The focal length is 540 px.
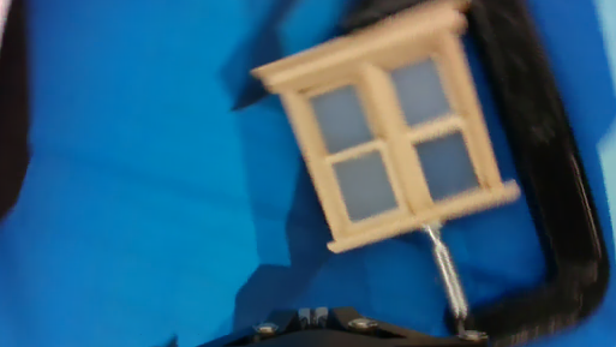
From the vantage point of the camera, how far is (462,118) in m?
0.410

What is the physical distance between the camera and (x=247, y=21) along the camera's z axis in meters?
0.416

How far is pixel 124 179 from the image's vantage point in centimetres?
42.1

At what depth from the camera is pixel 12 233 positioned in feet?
1.386

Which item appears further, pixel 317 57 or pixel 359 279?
pixel 359 279

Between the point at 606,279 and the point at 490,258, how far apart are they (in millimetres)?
87

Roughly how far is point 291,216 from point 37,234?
195mm

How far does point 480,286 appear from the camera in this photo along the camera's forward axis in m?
0.422

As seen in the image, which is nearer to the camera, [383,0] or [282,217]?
[383,0]

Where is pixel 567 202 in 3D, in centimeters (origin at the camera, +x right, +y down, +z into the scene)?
(19.6, 2.2, 40.7)

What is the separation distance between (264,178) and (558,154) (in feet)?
0.734

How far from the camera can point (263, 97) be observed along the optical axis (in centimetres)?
41.9

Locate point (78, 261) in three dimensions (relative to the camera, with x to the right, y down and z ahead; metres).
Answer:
(-0.177, 0.068, 0.424)

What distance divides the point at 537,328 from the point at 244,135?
10.47 inches

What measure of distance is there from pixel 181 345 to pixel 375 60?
264mm

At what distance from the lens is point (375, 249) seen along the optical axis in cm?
42.3

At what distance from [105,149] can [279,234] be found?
5.85 inches

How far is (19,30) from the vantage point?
417mm

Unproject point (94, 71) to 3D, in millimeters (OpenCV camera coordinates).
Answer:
(-162, -78, 418)

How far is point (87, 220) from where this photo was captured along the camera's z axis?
42.2 centimetres
